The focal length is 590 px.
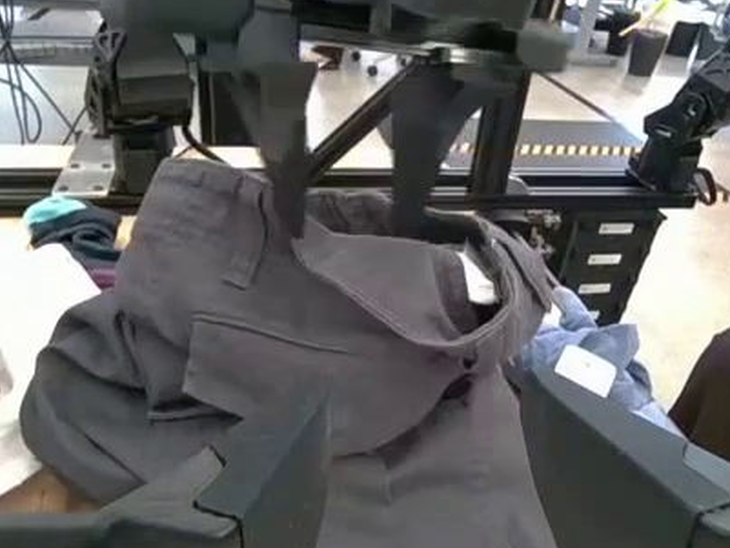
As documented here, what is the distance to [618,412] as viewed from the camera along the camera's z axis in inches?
3.21

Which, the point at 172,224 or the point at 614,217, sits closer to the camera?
the point at 172,224

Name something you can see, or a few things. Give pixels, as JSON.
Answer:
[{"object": "dark grey garment", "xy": [339, 233]}]

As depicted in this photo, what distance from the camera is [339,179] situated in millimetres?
662

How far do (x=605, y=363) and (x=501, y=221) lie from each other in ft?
0.96

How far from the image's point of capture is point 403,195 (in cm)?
27.6

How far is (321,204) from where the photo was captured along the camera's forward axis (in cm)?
28.0

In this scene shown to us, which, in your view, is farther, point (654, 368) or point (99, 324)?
point (654, 368)

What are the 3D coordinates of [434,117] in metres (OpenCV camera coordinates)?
(0.031, -0.070, 0.264)

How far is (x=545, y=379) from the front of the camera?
0.10m

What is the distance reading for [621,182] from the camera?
0.72m

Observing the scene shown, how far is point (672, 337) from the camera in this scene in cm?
177.7

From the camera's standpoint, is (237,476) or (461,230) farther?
(461,230)

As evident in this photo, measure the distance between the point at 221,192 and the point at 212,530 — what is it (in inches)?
8.78

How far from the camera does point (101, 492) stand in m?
0.27

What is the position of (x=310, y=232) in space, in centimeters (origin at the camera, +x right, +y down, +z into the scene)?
(-2.3, -1.7, 24.9)

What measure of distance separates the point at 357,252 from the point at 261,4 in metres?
0.10

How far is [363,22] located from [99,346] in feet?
0.62
